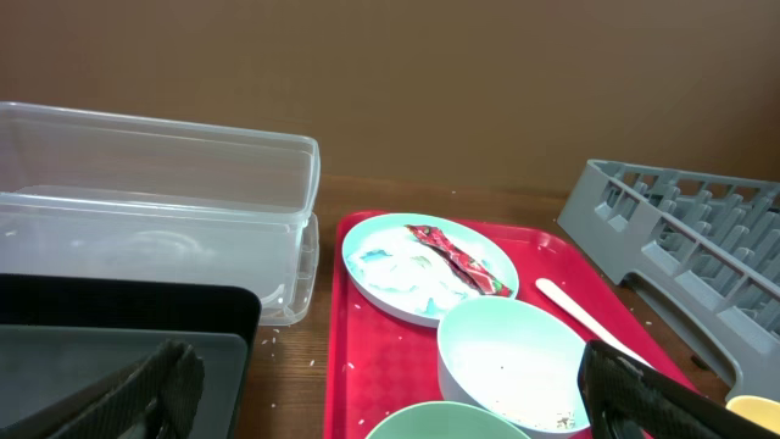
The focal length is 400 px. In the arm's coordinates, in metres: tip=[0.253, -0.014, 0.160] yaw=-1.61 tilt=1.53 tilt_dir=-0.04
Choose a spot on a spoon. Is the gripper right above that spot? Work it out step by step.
Spoon: pixel (553, 293)
Where the gripper would land: below the image
Error right in the image ≈ 0.202 m
Error up in the image ≈ 0.263 m
Image right, in the arm's axes = (cos(yaw), sin(yaw)) = (cos(-1.61), sin(-1.61)) = (-0.039, -0.999)
Image up, in the arm's axes = (-sin(yaw), cos(yaw)) = (0.999, -0.039)
Move = error right × image right + error up × image up = 0.202 × (-0.039, -0.999) + 0.263 × (0.999, -0.039) = (0.255, -0.212) m
Goal = tip + move = (0.253, -0.014) + (0.255, -0.212) = (0.508, -0.226) m
Length of the move = √(0.255² + (-0.212)²) = 0.332 m
Lined up (within 0.02 m)? 0.332 ≥ 0.02, so no
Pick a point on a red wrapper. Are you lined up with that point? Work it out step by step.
Red wrapper: pixel (429, 233)
Where the gripper would land: below the image
Error right in the image ≈ 0.070 m
Error up in the image ≈ 0.331 m
Image right, in the arm's axes = (cos(yaw), sin(yaw)) = (cos(-1.61), sin(-1.61)) = (-0.039, -0.999)
Image up, in the arm's axes = (-sin(yaw), cos(yaw)) = (0.999, -0.039)
Move = error right × image right + error up × image up = 0.070 × (-0.039, -0.999) + 0.331 × (0.999, -0.039) = (0.328, -0.083) m
Goal = tip + move = (0.253, -0.014) + (0.328, -0.083) = (0.581, -0.097) m
Length of the move = √(0.328² + (-0.083)²) = 0.338 m
Lined up (within 0.02 m)? 0.338 ≥ 0.02, so no
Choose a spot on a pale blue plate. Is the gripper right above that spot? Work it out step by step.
Pale blue plate: pixel (399, 304)
Where the gripper would land: below the image
Error right in the image ≈ 0.036 m
Error up in the image ≈ 0.222 m
Image right, in the arm's axes = (cos(yaw), sin(yaw)) = (cos(-1.61), sin(-1.61)) = (-0.039, -0.999)
Image up, in the arm's axes = (-sin(yaw), cos(yaw)) = (0.999, -0.039)
Move = error right × image right + error up × image up = 0.036 × (-0.039, -0.999) + 0.222 × (0.999, -0.039) = (0.220, -0.045) m
Goal = tip + move = (0.253, -0.014) + (0.220, -0.045) = (0.473, -0.059) m
Length of the move = √(0.220² + (-0.045)²) = 0.225 m
Lined up (within 0.02 m)? 0.225 ≥ 0.02, so no
